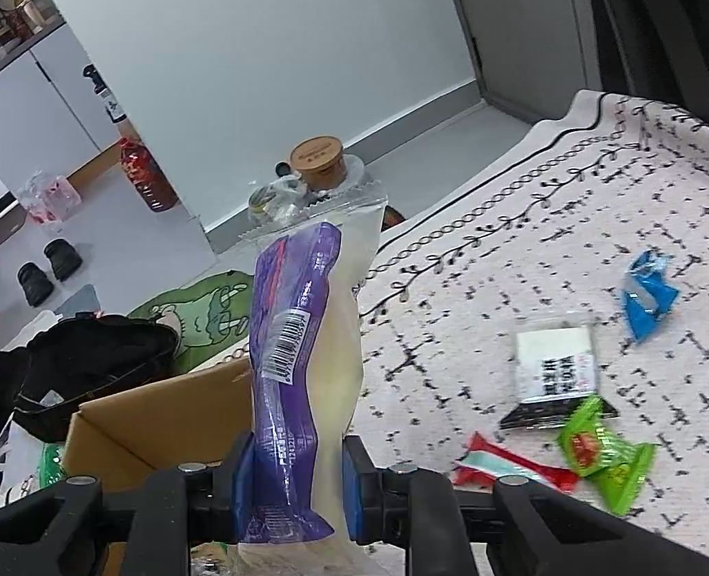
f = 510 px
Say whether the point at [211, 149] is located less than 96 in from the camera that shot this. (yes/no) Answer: yes
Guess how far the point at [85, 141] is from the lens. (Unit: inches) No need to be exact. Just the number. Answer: 83
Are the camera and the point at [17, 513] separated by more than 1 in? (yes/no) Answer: yes
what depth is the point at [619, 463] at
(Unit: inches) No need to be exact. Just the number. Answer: 9
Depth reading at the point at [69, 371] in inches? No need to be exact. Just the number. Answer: 37
